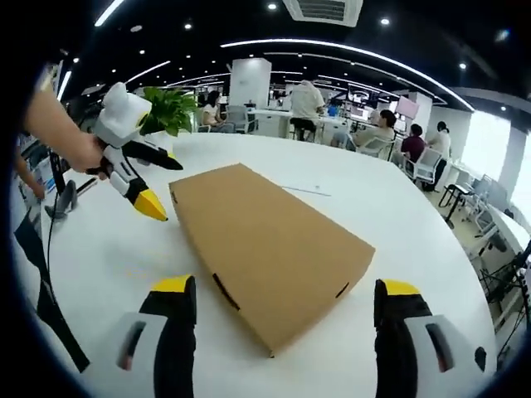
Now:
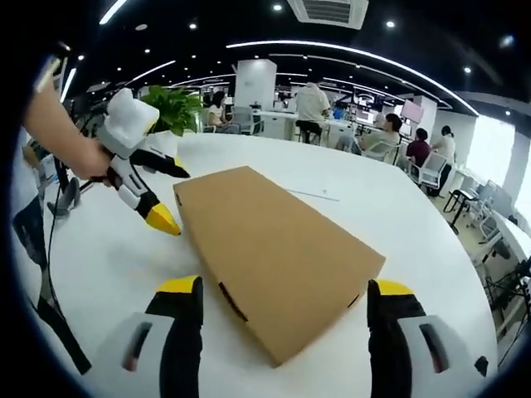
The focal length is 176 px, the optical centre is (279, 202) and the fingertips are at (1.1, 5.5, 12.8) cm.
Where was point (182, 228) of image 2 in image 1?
[177, 224]
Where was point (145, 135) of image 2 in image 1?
[138, 127]
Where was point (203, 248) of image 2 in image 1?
[198, 243]
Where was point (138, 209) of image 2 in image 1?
[127, 195]
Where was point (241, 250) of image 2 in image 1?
[234, 244]
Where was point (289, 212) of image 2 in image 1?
[282, 206]
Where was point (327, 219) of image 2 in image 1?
[321, 214]
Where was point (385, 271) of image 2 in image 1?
[378, 265]
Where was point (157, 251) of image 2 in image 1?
[153, 249]
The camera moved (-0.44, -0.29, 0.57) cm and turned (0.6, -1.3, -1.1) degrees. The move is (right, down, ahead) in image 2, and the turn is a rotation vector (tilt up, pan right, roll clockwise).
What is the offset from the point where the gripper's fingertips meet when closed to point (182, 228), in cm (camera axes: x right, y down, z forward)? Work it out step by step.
Match in image 1: (177, 224)
Lens distortion: too large to triangulate
Depth by eye ≈ 30.1 cm
Right of the camera ≈ -18.7 cm
Down from the camera ≈ 5.1 cm
Offset = (right, down, depth) - fingertips = (-18.7, 5.1, 30.1) - (1.1, 5.5, 12.8) = (-19.8, -0.4, 17.3) cm
Between the fingers? no
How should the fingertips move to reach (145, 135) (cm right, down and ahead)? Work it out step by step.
Match in image 1: (138, 127)
Lens distortion: too large to triangulate
Depth by eye ≈ 17.2 cm
Right of the camera ≈ -18.0 cm
Down from the camera ≈ -9.0 cm
Offset = (right, down, depth) - fingertips = (-18.0, -9.0, 17.2) - (1.1, 5.5, 12.8) = (-19.1, -14.5, 4.4) cm
Between the fingers? no
